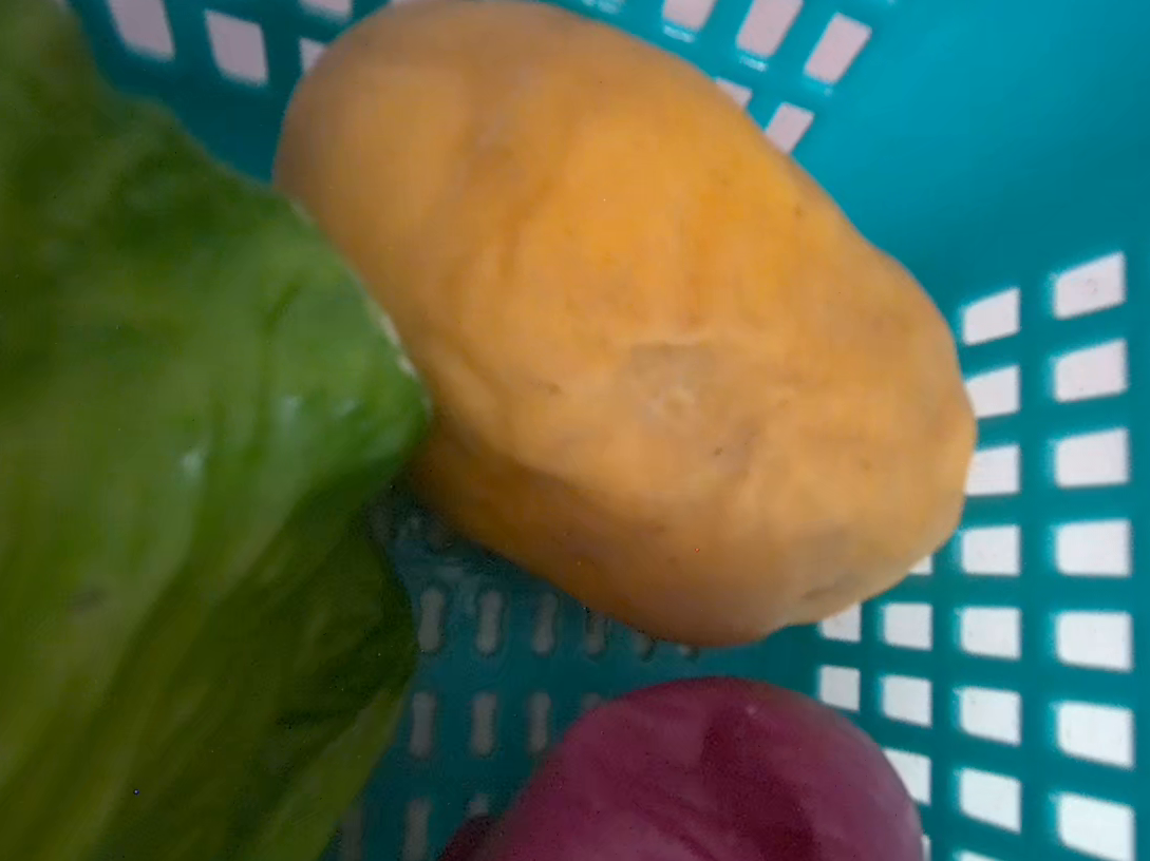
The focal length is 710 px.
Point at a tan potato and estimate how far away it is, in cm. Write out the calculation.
Position in the image: (703, 437)
Edge pixels: (325, 54), (877, 591)
Apparent size = √((877 − 325)² + (591 − 54)²) = 770 px
True size ≈ 8.0 cm
Depth = focal length × true size / apparent size = 710 × 8.0 / 770 = 7.4 cm
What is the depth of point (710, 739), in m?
0.07
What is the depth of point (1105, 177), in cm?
8.9
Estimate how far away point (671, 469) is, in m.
0.07
